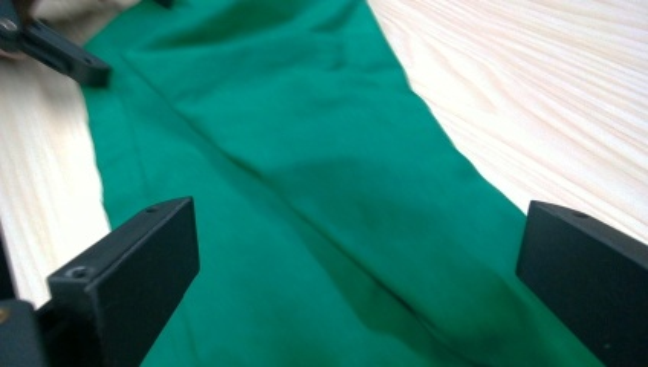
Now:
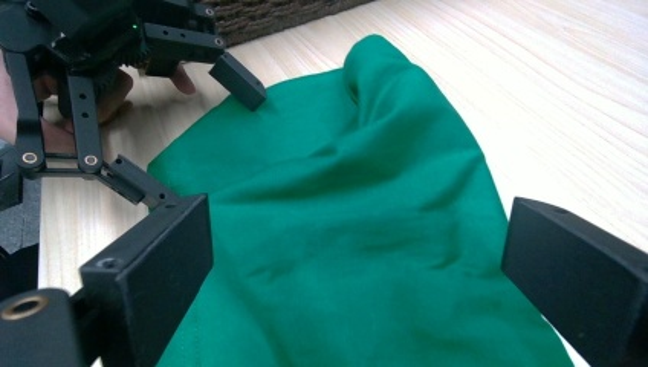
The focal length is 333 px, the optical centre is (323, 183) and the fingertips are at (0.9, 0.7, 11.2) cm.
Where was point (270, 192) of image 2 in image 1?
[182, 36]
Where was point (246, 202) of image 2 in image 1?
[164, 50]
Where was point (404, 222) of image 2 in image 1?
[298, 40]
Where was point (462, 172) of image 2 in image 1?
[345, 5]
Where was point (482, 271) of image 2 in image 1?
[365, 68]
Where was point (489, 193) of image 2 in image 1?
[369, 21]
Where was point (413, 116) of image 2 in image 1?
out of view
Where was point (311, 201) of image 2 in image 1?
[220, 42]
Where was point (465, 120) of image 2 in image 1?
out of view
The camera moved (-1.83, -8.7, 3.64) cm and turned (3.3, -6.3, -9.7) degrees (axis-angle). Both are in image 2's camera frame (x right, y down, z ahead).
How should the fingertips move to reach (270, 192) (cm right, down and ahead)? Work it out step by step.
Same point in image 1: (182, 36)
Lens distortion: small
Without the rotation = (182, 36) rotated by (-3.3, 6.3, 9.7) degrees = (249, 46)
Shift in y = 46 - 192 = -146 px
Pixels from centre = 46 - 183 = -137 px
Depth = (focal length · move down - pixels from centre · move ahead) / shift = (333 · (-8.7) - (-137) · 3.64) / (-146) = (-2897.1 - (-498.68)) / (-146) = -2398.42 / (-146) = 16.4 cm
Right of the camera = (x - centre x) · depth / focal length = (270 - 323) · 16.4 / 333 = -2.6 cm
Down from the camera = (y - centre y) · depth / focal length = (192 - 183) · 16.4 / 333 = 0.4 cm
From the fingertips = (right, down, depth) - fingertips = (-2.6, 0.4, 16.4) - (0.9, 0.7, 11.2) = (-3.5, -0.3, 5.2) cm
Between the fingers? no
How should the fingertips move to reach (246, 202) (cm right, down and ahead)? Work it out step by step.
Same point in image 1: (164, 50)
Lens distortion: small
Without the rotation = (164, 50) rotated by (-3.3, 6.3, 9.7) degrees = (231, 56)
Shift in y = 56 - 202 = -146 px
Pixels from centre = 56 - 183 = -127 px
Depth = (focal length · move down - pixels from centre · move ahead) / shift = (333 · (-8.7) - (-127) · 3.64) / (-146) = (-2897.1 - (-462.28)) / (-146) = -2434.82 / (-146) = 16.7 cm
Right of the camera = (x - centre x) · depth / focal length = (246 - 323) · 16.7 / 333 = -3.9 cm
Down from the camera = (y - centre y) · depth / focal length = (202 - 183) · 16.7 / 333 = 1.0 cm
From the fingertips = (right, down, depth) - fingertips = (-3.9, 1.0, 16.7) - (0.9, 0.7, 11.2) = (-4.8, 0.3, 5.5) cm
Between the fingers? no
